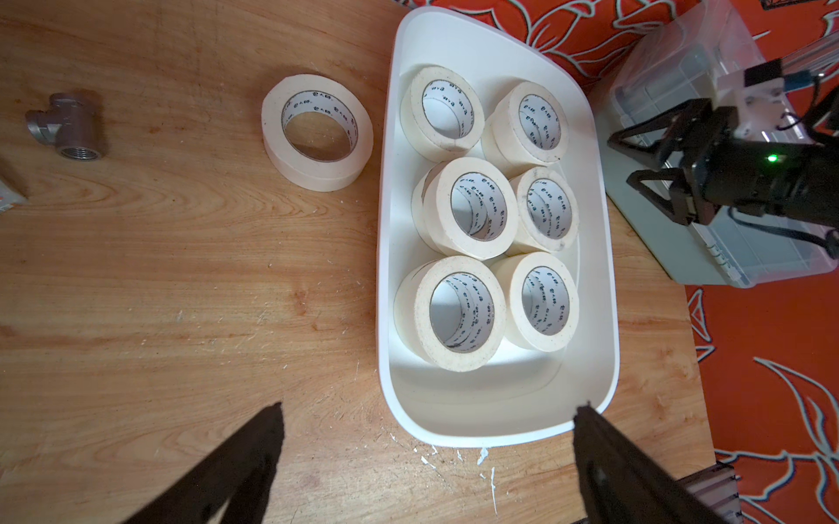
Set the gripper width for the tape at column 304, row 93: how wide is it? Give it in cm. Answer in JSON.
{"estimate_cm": 11.5}
